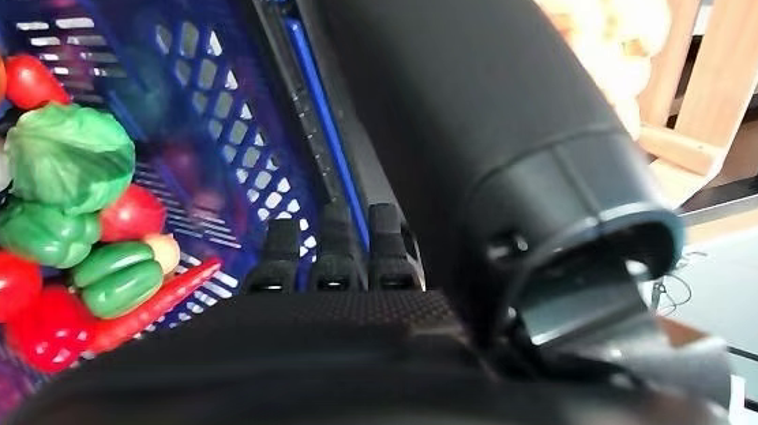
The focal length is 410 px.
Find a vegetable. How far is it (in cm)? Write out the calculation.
Pixel: (70, 151)
Edges: (55, 204), (84, 108)
Size in the image = √((84 − 55)² + (204 − 108)²) = 100 px
True size ≈ 8.6 cm
Distance = focal length × true size ÷ size in the image = 410 × 8.6 ÷ 100 = 35.3 cm
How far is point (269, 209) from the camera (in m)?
0.409
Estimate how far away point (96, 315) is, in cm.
41.0
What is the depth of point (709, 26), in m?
0.444
